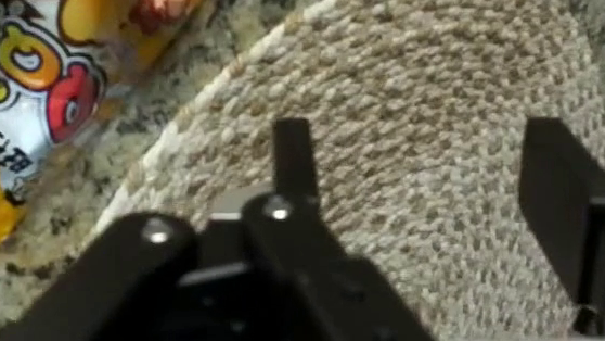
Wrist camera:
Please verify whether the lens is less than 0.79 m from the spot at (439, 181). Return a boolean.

true

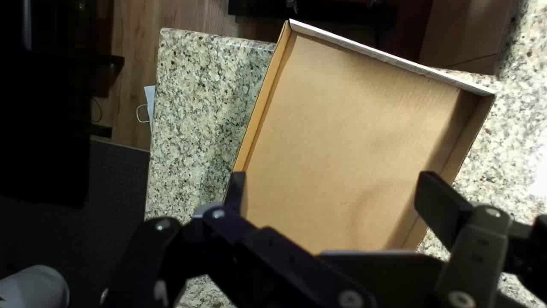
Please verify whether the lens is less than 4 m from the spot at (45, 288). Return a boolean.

true

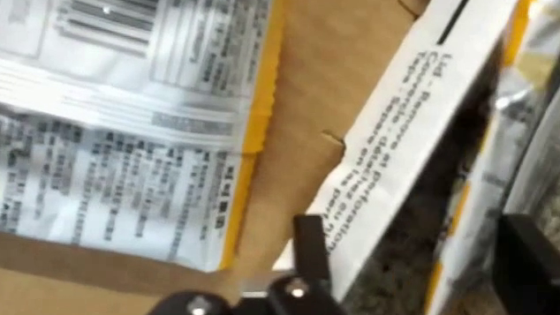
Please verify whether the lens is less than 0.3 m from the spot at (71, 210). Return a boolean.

true

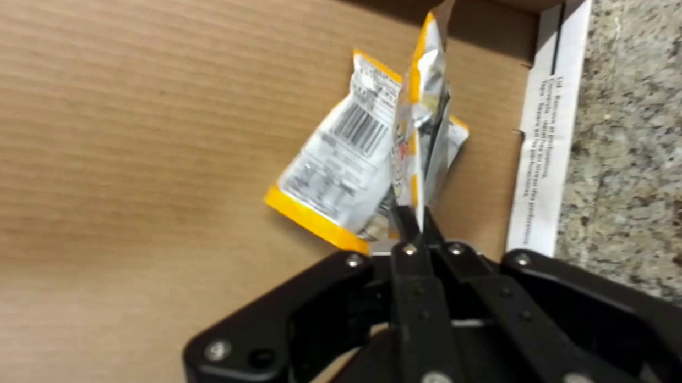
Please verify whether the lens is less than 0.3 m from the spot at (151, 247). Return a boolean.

true

